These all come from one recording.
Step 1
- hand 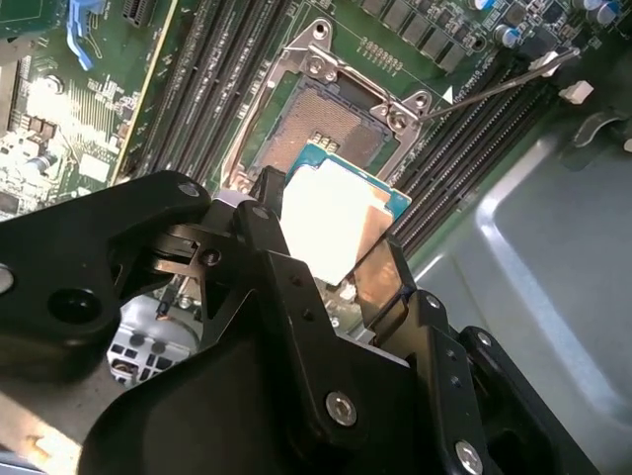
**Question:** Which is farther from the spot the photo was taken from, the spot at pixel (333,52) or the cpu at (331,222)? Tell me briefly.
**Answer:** The farther one is the spot at pixel (333,52).

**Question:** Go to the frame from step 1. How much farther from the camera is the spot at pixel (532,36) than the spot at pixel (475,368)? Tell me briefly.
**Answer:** I'd say 5.7 cm.

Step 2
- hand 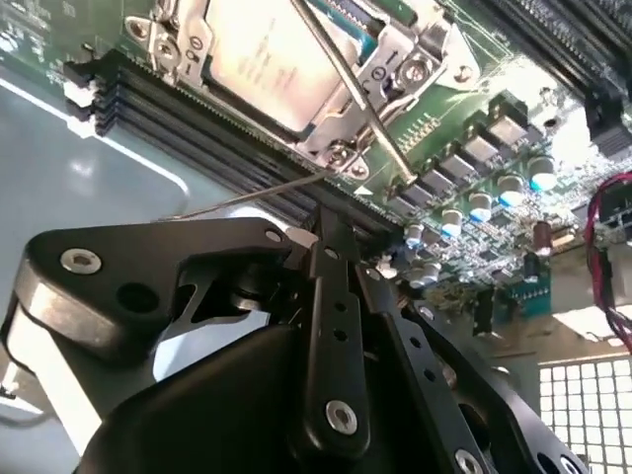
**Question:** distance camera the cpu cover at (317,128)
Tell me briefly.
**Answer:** 13.9 cm.

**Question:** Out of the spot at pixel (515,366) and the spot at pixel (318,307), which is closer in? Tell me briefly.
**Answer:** The nearer one is the spot at pixel (318,307).

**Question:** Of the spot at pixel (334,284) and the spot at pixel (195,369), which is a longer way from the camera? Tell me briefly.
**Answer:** The spot at pixel (334,284) is more distant.

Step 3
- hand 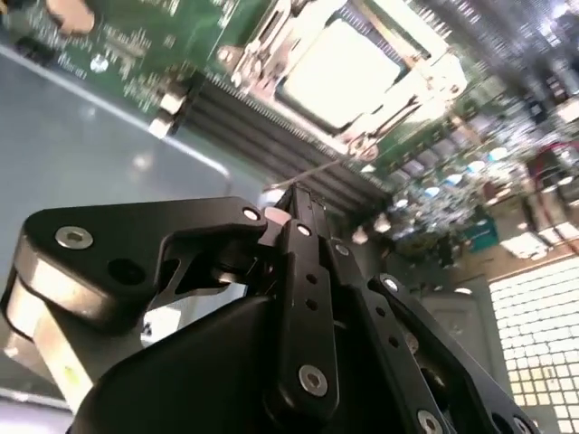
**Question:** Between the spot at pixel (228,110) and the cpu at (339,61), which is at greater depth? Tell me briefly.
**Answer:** The spot at pixel (228,110).

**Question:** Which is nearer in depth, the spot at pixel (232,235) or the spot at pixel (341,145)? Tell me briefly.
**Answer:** The spot at pixel (232,235), by the look of it.

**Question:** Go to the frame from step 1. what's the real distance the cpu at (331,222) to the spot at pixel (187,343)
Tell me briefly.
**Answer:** Best guess: 20.9 cm.

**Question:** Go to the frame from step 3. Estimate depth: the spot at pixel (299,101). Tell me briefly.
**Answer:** The spot at pixel (299,101) sits about 17.7 cm away.

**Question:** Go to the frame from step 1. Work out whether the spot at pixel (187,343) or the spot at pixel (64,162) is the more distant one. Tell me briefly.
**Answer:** It's the spot at pixel (187,343).

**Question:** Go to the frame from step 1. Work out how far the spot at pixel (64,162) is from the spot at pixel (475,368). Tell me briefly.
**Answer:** Roughly 21.0 cm in a straight line.

